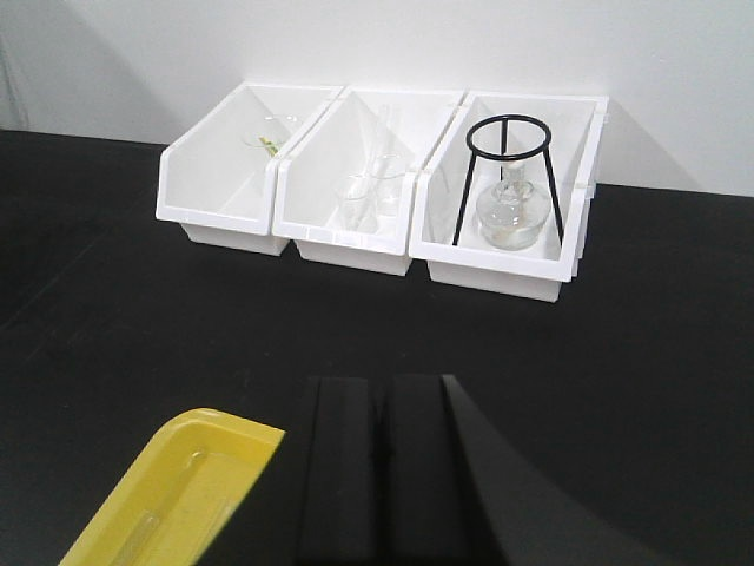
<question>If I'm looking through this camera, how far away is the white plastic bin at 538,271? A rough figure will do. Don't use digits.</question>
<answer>fifty-three centimetres</answer>
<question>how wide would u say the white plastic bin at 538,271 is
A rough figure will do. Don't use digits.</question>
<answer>sixteen centimetres</answer>
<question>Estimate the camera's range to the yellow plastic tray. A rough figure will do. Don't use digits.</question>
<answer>forty-nine centimetres</answer>
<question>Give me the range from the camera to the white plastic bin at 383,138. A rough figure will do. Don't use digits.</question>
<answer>seventy-seven centimetres</answer>
